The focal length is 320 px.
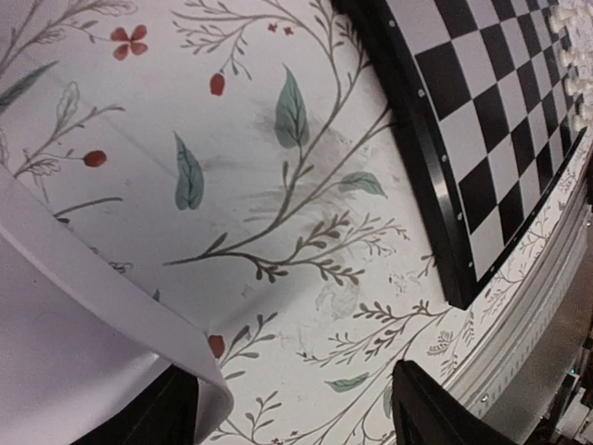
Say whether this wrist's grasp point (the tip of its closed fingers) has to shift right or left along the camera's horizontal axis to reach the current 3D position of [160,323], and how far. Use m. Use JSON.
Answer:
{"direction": "left", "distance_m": 0.044}

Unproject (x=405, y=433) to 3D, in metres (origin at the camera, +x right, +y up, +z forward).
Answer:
(0.035, -0.067, 0.079)

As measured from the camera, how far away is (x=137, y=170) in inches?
3.77

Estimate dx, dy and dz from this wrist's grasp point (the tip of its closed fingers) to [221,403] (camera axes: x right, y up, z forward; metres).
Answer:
(-0.024, -0.009, -0.004)

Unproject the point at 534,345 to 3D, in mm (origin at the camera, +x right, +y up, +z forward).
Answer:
(276, -146, 270)

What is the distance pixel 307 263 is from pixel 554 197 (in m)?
0.270

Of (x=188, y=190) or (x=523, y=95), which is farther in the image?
(x=523, y=95)

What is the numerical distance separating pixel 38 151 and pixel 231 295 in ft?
0.289

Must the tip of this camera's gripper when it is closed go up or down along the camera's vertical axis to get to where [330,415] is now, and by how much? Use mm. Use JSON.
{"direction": "down", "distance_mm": 58}

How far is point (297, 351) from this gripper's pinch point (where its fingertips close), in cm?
4.2

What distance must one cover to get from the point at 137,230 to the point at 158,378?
0.162 ft

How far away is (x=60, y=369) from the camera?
0.091m

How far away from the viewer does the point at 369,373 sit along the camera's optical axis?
0.515ft

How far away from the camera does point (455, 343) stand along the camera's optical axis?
0.622 feet

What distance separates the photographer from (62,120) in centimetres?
8.2

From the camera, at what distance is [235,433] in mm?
129

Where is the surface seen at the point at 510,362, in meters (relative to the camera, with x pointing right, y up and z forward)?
(0.217, -0.146, 0.244)

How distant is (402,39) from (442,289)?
137mm

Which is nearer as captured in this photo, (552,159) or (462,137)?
(462,137)

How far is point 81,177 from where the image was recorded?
0.088 meters

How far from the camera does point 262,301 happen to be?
0.405 ft

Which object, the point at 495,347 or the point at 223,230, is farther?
the point at 495,347

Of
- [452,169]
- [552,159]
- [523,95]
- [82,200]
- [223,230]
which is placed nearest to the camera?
[82,200]

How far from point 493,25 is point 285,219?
0.167m

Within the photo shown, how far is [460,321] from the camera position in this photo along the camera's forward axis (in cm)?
18.6

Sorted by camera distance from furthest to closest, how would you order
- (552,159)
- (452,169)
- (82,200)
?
1. (552,159)
2. (452,169)
3. (82,200)

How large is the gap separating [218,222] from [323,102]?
0.205ft
